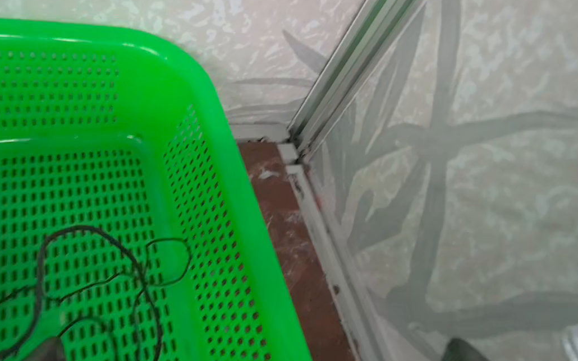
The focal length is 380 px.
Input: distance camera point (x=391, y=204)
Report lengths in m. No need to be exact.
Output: Approximately 0.40 metres
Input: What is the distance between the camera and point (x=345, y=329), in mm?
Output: Approximately 368 millimetres
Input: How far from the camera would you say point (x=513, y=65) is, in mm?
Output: Approximately 291 millimetres
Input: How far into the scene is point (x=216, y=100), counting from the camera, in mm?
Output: Approximately 293 millimetres
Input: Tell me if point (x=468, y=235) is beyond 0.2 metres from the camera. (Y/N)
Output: Y
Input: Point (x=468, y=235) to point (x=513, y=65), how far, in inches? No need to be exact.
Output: Approximately 5 inches
